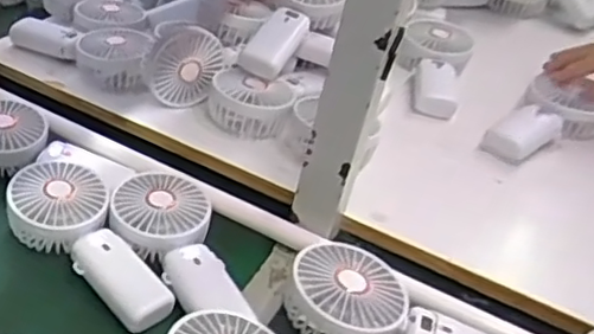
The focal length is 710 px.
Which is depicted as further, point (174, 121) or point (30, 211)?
point (174, 121)

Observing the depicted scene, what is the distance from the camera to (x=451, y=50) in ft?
2.938

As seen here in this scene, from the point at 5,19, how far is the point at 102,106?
0.997 ft

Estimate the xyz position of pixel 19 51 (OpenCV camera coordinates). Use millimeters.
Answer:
(-316, -132, 767)

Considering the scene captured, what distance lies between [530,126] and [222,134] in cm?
32.5

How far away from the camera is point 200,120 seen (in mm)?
732

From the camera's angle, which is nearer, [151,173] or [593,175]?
[151,173]

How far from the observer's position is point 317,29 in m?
0.810

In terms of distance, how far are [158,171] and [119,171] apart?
1.45 inches

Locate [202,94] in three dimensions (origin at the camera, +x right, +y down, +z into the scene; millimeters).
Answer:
(-100, -77, 742)

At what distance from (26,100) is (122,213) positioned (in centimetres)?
20.4

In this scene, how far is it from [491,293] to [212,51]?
34.1cm

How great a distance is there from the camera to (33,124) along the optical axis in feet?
2.180

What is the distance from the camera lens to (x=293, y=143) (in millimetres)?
729

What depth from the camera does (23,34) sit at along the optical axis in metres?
0.789

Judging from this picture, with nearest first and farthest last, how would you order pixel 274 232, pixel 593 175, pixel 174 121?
pixel 274 232, pixel 174 121, pixel 593 175

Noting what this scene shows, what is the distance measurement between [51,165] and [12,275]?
0.348 feet

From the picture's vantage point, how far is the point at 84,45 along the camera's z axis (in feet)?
2.506

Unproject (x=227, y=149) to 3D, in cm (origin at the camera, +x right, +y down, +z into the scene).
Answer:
(-7.0, -1.7, 70.2)

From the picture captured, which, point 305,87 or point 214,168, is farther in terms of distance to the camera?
point 305,87

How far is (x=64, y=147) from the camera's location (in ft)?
2.159

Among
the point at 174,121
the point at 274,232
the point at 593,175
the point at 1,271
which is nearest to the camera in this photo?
the point at 1,271

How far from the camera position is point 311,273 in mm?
561
